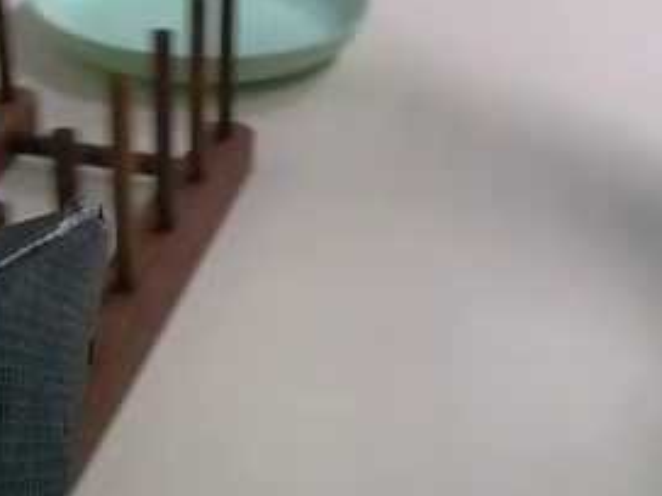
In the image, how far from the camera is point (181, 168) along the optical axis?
391mm

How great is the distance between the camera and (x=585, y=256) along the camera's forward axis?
38.6cm

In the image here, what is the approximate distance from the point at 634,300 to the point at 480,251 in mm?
61

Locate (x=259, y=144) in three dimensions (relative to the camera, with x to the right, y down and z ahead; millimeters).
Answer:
(-33, -48, 445)

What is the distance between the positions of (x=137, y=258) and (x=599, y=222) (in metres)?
0.195

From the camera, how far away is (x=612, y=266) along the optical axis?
383 mm

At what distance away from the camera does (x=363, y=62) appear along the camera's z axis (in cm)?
52.3

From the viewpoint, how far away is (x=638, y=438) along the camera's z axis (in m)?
0.306

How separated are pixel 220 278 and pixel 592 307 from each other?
0.454ft

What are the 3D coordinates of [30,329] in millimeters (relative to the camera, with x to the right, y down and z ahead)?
(-25, 7, 83)

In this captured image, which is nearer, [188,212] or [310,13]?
[188,212]

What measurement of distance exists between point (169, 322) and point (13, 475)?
0.261m

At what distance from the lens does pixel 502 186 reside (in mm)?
427

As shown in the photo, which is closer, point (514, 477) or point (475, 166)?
point (514, 477)

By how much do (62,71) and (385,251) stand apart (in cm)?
21.2

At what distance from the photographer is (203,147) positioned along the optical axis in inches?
14.95

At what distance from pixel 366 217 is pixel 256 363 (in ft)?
0.328

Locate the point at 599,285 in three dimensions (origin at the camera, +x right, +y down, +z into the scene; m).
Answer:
(0.103, 0.015, 0.371)

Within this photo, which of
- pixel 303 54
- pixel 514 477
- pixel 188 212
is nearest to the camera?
pixel 514 477

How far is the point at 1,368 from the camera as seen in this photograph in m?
0.077

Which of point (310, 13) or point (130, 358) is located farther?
point (310, 13)

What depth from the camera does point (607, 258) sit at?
38.7 centimetres

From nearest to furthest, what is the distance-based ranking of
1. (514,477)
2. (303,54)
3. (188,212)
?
1. (514,477)
2. (188,212)
3. (303,54)
